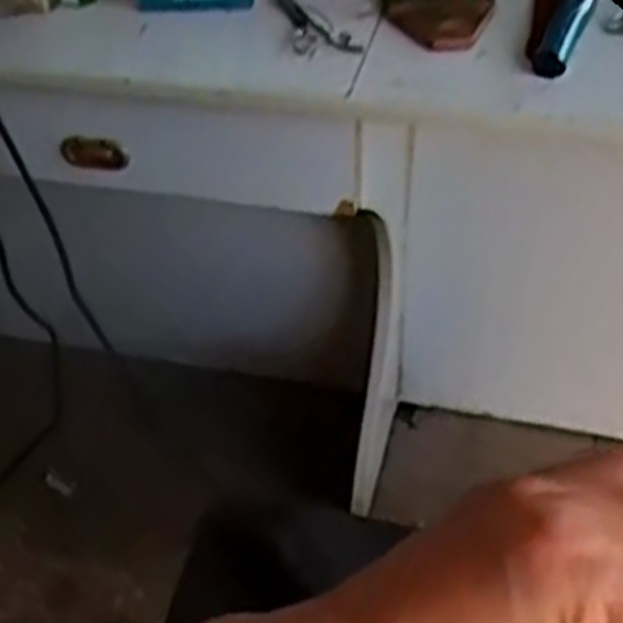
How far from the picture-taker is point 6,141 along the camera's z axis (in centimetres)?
115.3

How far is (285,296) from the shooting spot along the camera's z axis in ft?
5.264

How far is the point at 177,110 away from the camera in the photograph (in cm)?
106.4

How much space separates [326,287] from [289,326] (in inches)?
3.30

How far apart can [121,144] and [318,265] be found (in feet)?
1.716

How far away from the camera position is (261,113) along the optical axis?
1045 millimetres

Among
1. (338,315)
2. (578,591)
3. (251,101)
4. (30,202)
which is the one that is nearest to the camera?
(578,591)

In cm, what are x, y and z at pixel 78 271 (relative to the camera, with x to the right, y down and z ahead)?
(-29.6, -5.0, 139.4)

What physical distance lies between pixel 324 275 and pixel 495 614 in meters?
1.365

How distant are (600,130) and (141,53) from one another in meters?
0.436

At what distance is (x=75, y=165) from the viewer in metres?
1.162

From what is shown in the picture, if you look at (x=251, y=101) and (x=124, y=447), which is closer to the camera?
(x=251, y=101)

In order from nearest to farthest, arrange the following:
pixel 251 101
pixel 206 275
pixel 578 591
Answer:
1. pixel 578 591
2. pixel 251 101
3. pixel 206 275

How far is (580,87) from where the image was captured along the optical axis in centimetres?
103.2

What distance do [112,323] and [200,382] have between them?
0.703ft

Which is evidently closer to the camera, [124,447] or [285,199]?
[285,199]

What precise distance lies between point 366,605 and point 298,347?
1421mm

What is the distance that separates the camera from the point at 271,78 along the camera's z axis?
1029mm

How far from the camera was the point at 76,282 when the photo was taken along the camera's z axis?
1.403m

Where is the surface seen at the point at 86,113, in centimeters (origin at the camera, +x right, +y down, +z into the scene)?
(-22.4, -19.6, 109.5)

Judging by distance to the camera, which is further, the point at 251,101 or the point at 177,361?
the point at 177,361

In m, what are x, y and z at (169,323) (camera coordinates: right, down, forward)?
(-0.200, 0.016, 1.554)

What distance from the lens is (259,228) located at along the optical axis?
1491 mm
